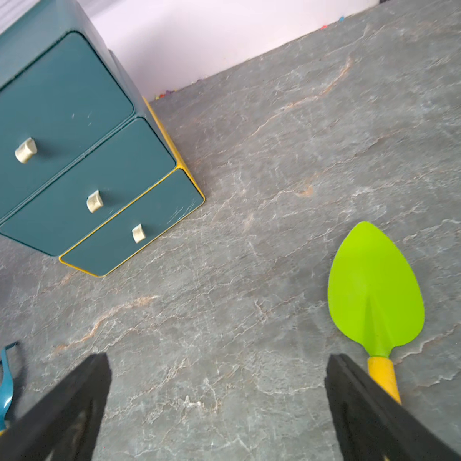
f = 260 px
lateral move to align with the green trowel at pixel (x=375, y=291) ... 14.2 cm to the right
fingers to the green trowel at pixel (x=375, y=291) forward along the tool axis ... 12.0 cm
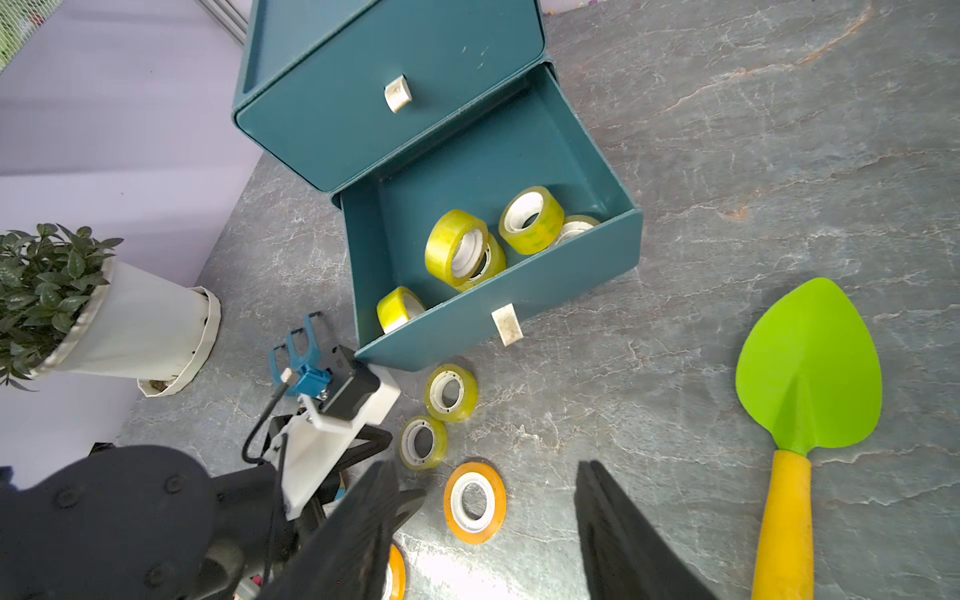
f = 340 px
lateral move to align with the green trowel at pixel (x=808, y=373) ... 21.5 cm to the right
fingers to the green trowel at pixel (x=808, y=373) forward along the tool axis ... 11.6 cm
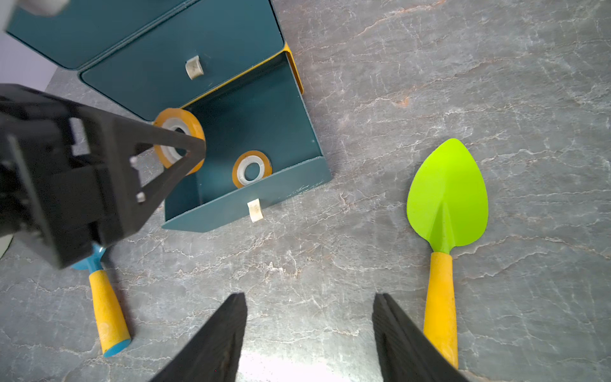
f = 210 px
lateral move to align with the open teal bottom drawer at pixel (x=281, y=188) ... 3.0 cm to the left
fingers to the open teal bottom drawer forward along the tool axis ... 14.7 cm
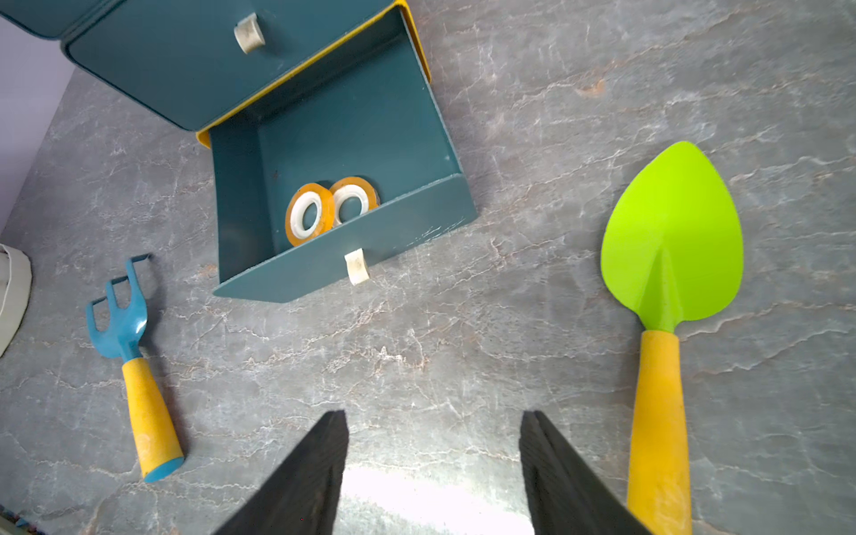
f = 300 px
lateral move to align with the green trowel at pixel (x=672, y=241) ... 14.8 cm to the right
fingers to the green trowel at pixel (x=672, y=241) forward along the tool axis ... 10.9 cm
